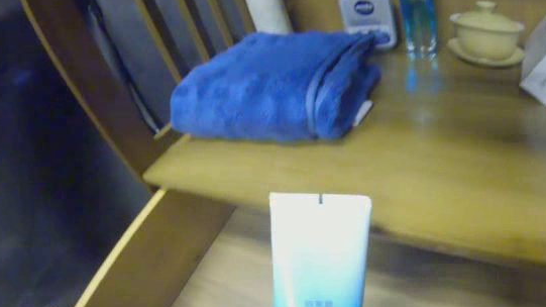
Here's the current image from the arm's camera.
Which sits closer to the camera, the spot at pixel 180,71 or the countertop located at 471,178, in this frame?
countertop located at 471,178
Determine whether the spot at pixel 251,106 or the spot at pixel 482,183 is closer to the camera.
spot at pixel 482,183
What's the distance to the saucer located at 490,63 from the camera position? (Unit: m)
0.279
Guess how far the folded blue towel located at 271,87 is from the lens. (Unit: m)
0.245
depth from camera for the spot at pixel 534,35
(Unit: m)
0.280
Are the camera and the spot at pixel 184,245 more than 0.45 m apart? Write 1 for yes and 0 for no.
0
Calculate the distance from the folded blue towel located at 271,87 to the saucer located at 490,63. (Unit: m)
0.229
Can you tell how far the spot at pixel 243,30 is from the camera? (Unit: m)
0.415
